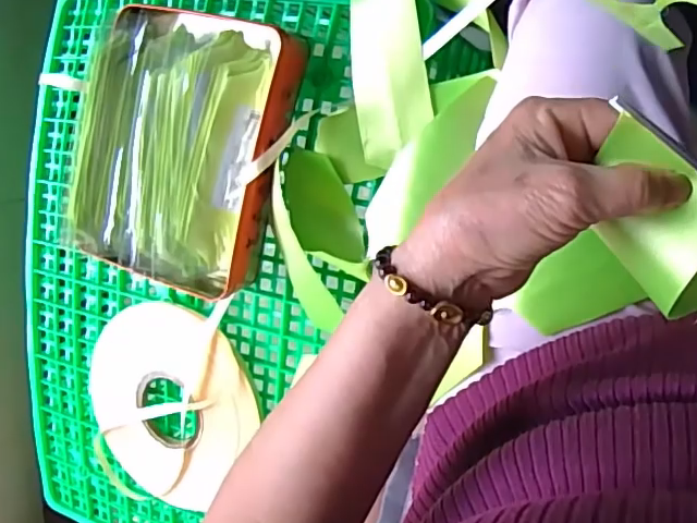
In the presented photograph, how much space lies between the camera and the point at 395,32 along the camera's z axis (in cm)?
54.7

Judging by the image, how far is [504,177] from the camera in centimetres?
24.4

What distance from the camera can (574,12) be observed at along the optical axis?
1.282 ft

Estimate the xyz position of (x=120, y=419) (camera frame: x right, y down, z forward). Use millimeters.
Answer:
(-272, 167, 728)

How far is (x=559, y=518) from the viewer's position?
19.0 centimetres

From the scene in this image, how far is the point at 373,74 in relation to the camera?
559 millimetres

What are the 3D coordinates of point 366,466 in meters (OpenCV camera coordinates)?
(0.006, 0.089, 0.288)

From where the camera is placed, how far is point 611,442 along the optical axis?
10.47 inches

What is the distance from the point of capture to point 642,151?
0.816ft

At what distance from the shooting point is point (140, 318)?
0.69m

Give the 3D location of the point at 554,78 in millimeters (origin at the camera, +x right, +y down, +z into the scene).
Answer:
(122, -117, 396)

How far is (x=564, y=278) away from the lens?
39.2 centimetres
